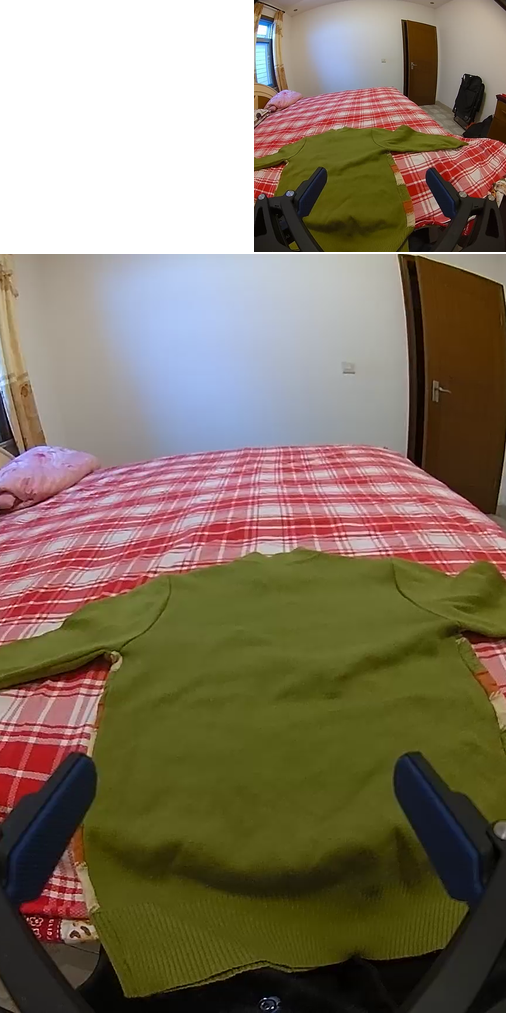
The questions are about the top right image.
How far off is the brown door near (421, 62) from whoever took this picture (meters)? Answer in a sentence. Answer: The distance from the camera to the brown door near (421, 62) is 2.21 meters.
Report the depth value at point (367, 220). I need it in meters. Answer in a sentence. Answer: The camera depth at point (367, 220) is 0.22 meters.
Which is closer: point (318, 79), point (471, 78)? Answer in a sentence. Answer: Comparing point (318, 79) with point (471, 78), the nearer to the camera is point (471, 78).
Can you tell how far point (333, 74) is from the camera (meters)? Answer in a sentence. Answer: From where the picture was taken, point (333, 74) is about 2.13 meters away.
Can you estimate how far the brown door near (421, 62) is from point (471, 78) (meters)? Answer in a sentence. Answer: The brown door near (421, 62) lies at a distance from point (471, 78) of about 1.15 meters.
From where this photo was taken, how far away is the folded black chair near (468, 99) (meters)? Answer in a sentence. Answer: Measured from the camera, the folded black chair near (468, 99) is 1.52 meters away.
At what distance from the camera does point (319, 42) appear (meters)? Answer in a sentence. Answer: In camera coordinates, point (319, 42) has a depth of 1.73 meters.
